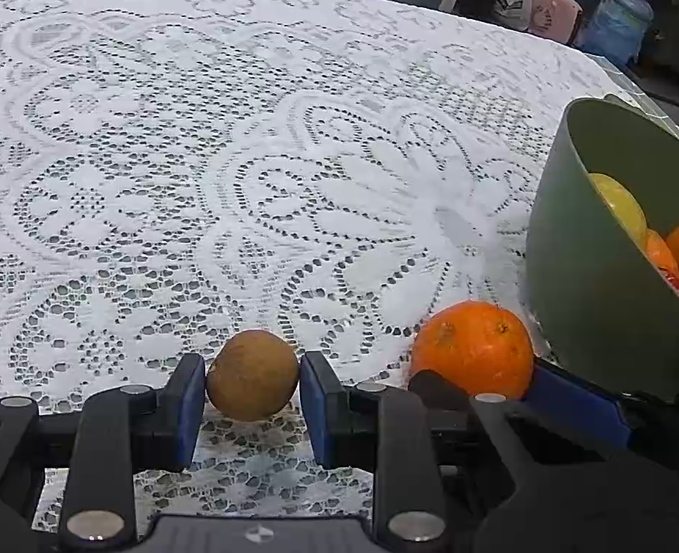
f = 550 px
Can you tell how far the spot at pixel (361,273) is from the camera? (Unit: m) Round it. 0.24
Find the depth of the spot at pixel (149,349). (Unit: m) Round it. 0.18
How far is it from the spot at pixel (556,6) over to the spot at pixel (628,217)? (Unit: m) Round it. 2.18
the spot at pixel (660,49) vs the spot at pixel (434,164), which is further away spot at pixel (660,49)
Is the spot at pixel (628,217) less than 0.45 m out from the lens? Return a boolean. True
